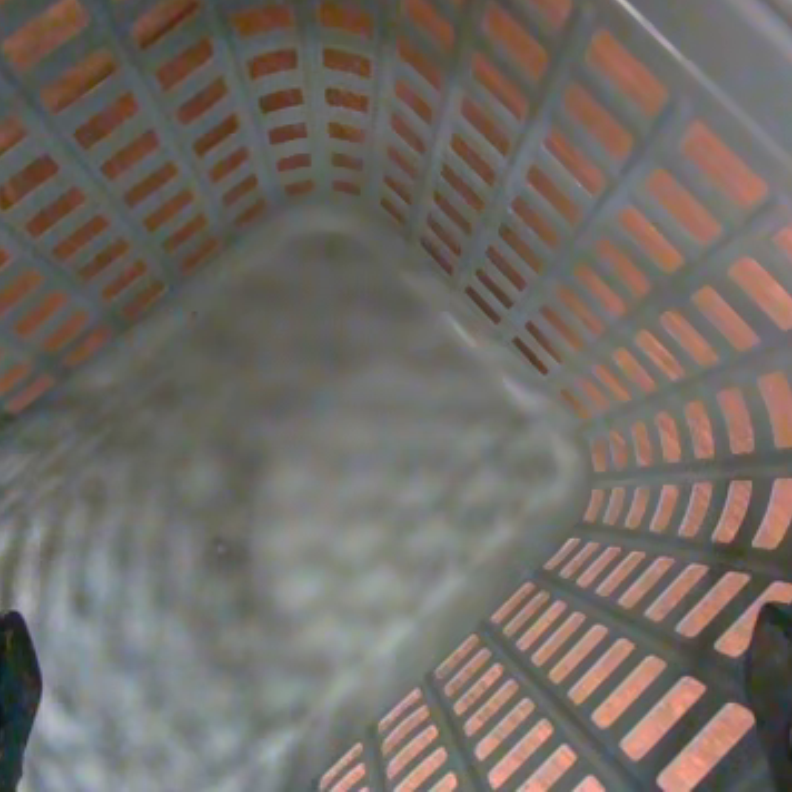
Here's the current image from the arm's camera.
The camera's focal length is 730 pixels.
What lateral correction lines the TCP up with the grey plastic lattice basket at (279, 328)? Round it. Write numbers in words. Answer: Left by six centimetres.
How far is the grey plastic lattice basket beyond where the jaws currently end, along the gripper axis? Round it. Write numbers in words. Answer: Thirty centimetres.
